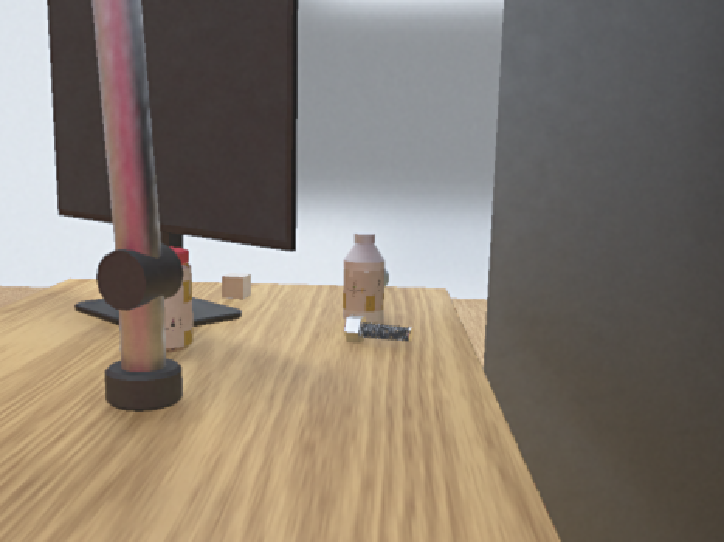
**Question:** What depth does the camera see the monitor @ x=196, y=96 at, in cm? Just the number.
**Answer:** 100.6

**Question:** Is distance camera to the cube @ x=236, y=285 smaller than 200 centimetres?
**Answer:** Yes.

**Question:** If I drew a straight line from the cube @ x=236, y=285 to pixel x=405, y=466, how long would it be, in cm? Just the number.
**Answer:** 69.8

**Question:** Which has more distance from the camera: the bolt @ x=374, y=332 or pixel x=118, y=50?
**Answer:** bolt @ x=374, y=332

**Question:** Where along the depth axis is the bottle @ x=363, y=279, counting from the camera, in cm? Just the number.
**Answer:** 109.9

